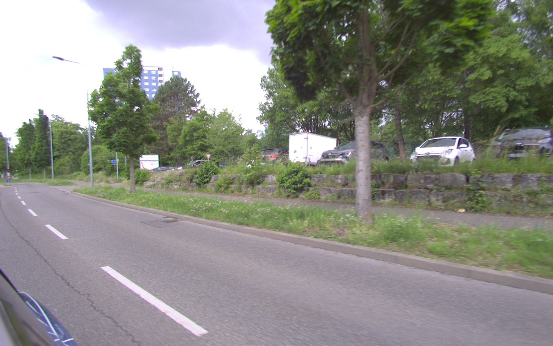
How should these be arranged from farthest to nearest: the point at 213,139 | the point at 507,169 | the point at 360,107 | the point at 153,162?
1. the point at 213,139
2. the point at 153,162
3. the point at 507,169
4. the point at 360,107

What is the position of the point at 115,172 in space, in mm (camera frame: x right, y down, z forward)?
(-21545, 125, 39634)

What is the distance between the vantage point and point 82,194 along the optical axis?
21447 millimetres

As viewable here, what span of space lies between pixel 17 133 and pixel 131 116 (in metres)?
76.2

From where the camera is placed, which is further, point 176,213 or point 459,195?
point 176,213

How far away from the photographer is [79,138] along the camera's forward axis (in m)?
57.7

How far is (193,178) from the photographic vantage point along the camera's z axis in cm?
1967

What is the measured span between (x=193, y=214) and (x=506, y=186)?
30.6 ft

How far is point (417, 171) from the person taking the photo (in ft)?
32.2

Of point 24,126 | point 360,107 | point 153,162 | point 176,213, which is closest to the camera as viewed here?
point 360,107

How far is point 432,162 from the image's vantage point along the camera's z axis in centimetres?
972

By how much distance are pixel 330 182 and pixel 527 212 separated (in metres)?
6.02

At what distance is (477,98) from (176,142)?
46984mm

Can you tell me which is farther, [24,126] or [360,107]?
[24,126]

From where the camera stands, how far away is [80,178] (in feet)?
170

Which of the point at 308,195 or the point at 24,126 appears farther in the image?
the point at 24,126

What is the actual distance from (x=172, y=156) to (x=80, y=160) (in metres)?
21.6

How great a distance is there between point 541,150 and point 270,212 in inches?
295

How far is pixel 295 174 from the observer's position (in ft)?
41.0

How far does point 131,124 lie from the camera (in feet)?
50.0

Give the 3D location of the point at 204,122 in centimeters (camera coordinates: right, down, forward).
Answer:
(-1137, -804, 4859)

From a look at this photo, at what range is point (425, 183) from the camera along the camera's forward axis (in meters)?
9.15

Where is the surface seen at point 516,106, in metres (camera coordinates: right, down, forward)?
(16.42, -4.29, 19.34)
